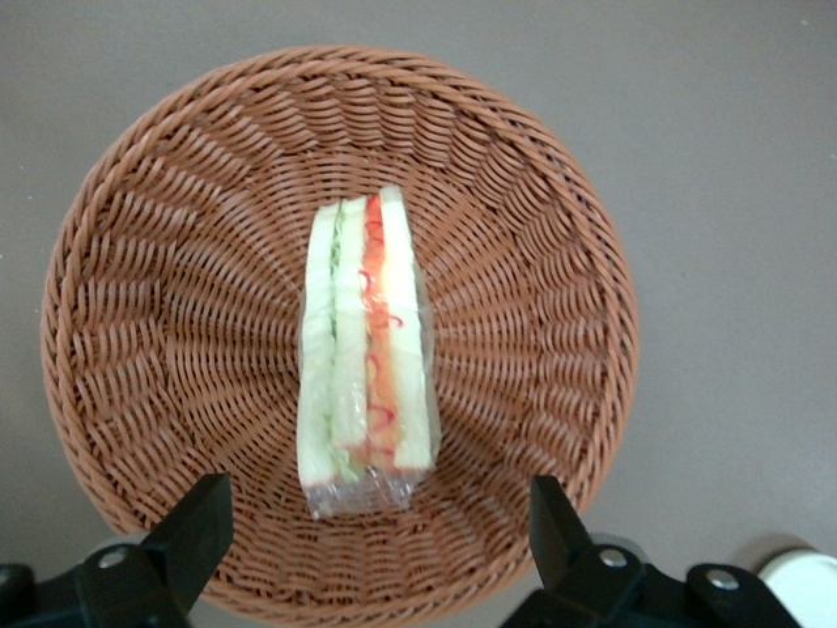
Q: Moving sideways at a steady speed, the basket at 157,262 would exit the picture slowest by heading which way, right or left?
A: Right.
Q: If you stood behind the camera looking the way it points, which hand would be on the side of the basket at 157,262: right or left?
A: Left.
